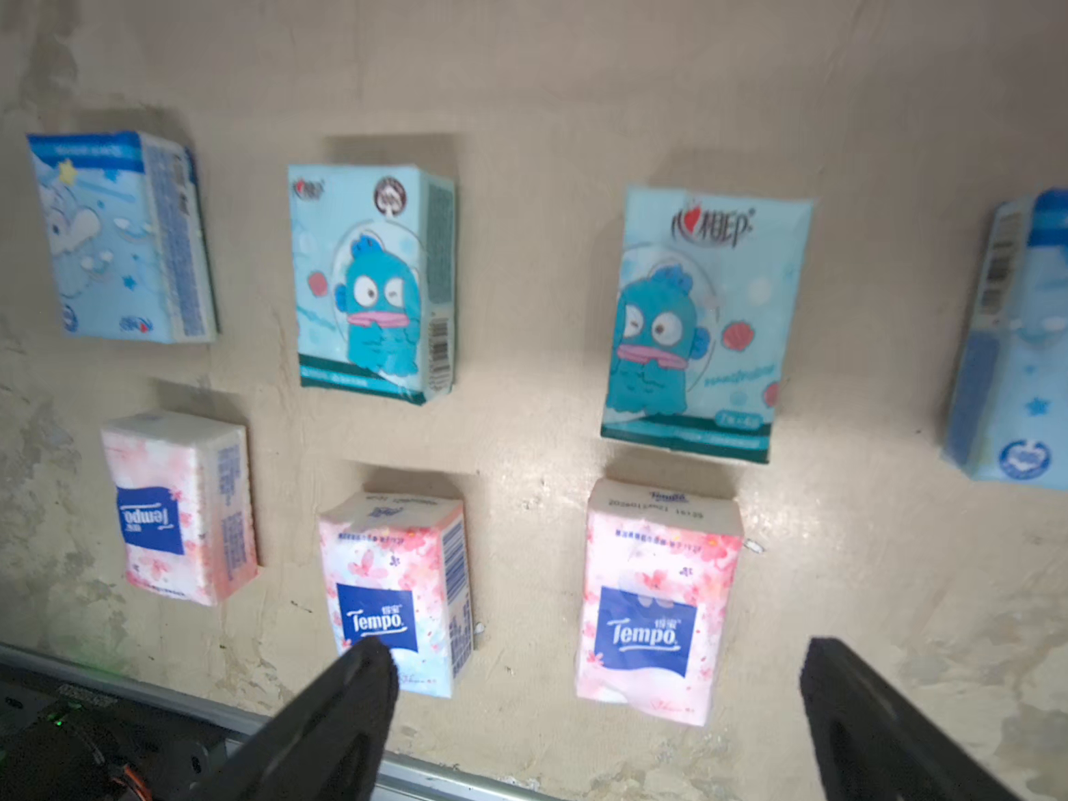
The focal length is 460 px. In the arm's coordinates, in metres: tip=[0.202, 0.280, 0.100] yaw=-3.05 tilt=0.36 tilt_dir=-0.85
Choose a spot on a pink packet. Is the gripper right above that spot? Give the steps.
Pink packet: at (662, 539)
Where the gripper would land: (641, 532)
Gap right in the picture ≈ 0.008 m
Gap up in the picture ≈ -0.002 m
Picture right, in the arm's axes = (cos(yaw), sin(yaw)) = (cos(-3.05), sin(-3.05)) = (-0.996, -0.091)
Picture up, in the arm's axes = (-sin(yaw), cos(yaw)) = (0.091, -0.996)
Move = gap right · picture right + gap up · picture up = 0.008 · (-0.996, -0.091) + (-0.002) · (0.091, -0.996) = (-0.008, 0.001) m
New position = tip + move = (0.202, 0.280) + (-0.008, 0.001) = (0.194, 0.281) m
Length of the move = √((-0.008)² + 0.001²) = 0.008 m
Lined up (within 0.02 m)? 0.008 < 0.02, so yes
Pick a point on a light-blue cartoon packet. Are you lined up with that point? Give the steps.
Light-blue cartoon packet: at (712, 251)
Where the gripper would land: (641, 532)
Gap right in the picture ≈ 0.020 m
Gap up in the picture ≈ 0.085 m
Picture right, in the arm's axes = (cos(yaw), sin(yaw)) = (cos(-3.05), sin(-3.05)) = (-0.996, -0.091)
Picture up, in the arm's axes = (-sin(yaw), cos(yaw)) = (0.091, -0.996)
Move = gap right · picture right + gap up · picture up = 0.020 · (-0.996, -0.091) + 0.085 · (0.091, -0.996) = (-0.012, -0.086) m
New position = tip + move = (0.202, 0.280) + (-0.012, -0.086) = (0.190, 0.194) m
Length of the move = √((-0.012)² + (-0.086)²) = 0.087 m
Lined up (within 0.02 m)? 0.087 ≥ 0.02, so no
